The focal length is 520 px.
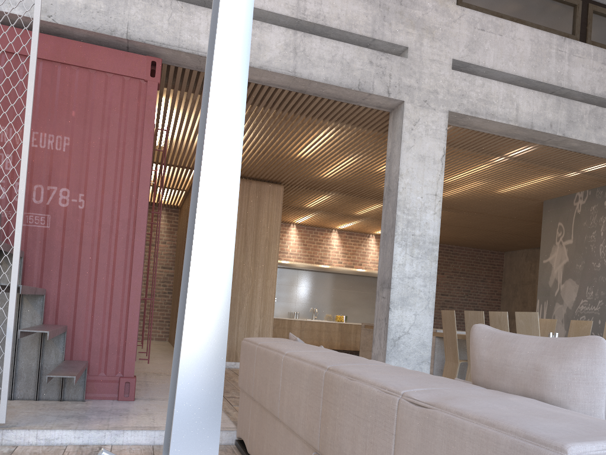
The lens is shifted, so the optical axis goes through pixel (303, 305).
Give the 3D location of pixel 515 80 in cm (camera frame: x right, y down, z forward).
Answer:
(241, -255, 588)

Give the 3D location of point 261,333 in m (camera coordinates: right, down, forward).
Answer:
(-0.72, 0.47, 8.90)

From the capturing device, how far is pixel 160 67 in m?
4.69

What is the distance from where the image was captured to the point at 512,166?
7.22m

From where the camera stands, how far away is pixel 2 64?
14.2ft

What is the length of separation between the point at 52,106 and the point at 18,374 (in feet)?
7.50

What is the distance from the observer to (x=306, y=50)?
5.02 metres

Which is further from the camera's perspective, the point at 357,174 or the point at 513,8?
the point at 357,174

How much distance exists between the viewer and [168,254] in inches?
483

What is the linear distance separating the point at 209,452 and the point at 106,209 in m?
4.11

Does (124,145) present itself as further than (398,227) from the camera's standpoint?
No

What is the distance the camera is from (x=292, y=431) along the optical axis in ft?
8.20

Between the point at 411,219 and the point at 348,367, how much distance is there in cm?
362

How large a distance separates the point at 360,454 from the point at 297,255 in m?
11.7

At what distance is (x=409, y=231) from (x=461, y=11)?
2453 mm

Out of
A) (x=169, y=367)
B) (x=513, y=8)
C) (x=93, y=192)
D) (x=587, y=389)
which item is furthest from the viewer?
(x=169, y=367)

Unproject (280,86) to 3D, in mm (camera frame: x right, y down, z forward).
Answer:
(-230, -2206, 5233)

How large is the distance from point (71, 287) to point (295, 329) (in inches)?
310

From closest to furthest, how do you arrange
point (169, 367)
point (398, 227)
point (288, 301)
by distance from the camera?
point (398, 227) → point (169, 367) → point (288, 301)

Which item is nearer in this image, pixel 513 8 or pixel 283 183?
pixel 513 8

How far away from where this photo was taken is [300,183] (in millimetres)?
9066

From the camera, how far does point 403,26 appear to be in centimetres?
533

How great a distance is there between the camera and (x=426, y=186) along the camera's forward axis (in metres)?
5.43
